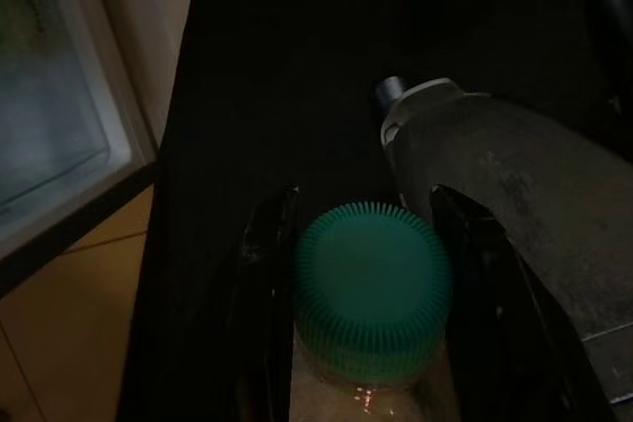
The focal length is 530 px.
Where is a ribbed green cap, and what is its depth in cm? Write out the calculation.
Pixel: (372, 266)
Edges: (372, 203), (372, 383)
Span in the image = 383 - 203 = 180 px
Physical span ≈ 3.2 cm
Depth = focal length * physical span / span in the image = 530 * 3.2 / 180 = 9.4 cm
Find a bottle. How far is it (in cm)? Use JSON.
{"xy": [372, 384], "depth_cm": 8.9}
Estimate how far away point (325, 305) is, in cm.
8.9
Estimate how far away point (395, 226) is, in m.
0.098
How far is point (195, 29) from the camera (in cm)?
64.5
